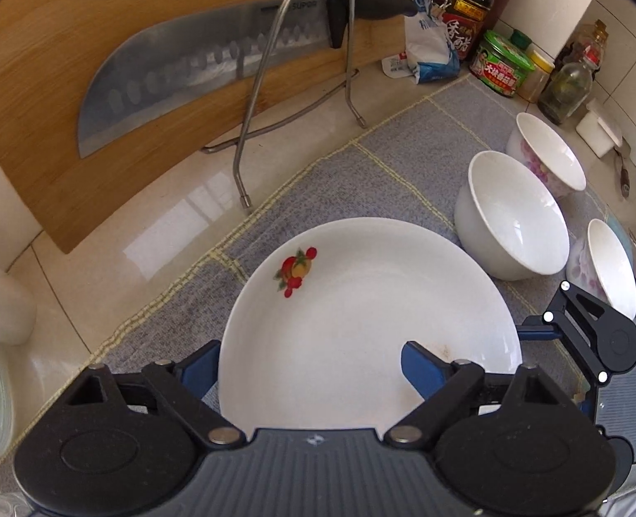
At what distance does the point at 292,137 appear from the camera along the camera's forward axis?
9.84 inches

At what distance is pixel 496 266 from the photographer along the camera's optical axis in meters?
0.20

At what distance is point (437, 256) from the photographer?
0.19 meters

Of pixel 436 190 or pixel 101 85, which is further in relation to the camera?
pixel 436 190

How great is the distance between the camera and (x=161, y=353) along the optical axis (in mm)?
156

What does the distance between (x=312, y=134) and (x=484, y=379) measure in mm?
233

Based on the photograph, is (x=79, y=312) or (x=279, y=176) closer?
(x=79, y=312)

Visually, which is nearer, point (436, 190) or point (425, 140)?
point (436, 190)

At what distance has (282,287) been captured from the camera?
168mm

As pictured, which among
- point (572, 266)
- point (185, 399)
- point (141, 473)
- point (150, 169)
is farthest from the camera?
point (572, 266)

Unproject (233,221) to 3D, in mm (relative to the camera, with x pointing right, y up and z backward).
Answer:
(-58, 25, -205)

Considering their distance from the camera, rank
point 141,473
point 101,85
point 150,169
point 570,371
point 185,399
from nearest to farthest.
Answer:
point 141,473
point 185,399
point 101,85
point 150,169
point 570,371

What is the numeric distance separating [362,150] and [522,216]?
0.517 feet

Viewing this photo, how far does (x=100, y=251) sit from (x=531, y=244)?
34.2 centimetres

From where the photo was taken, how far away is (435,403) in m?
0.07

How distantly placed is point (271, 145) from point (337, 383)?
7.40 inches

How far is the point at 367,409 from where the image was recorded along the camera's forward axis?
163 mm

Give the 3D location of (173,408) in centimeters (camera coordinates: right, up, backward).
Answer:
(-3.6, -3.8, -6.5)

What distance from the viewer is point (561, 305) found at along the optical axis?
169 mm

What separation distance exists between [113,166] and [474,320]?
229 mm

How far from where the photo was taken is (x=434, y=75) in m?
0.34

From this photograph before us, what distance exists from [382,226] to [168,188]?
0.16 m

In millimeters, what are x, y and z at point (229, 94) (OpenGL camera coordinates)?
(-50, 94, -154)
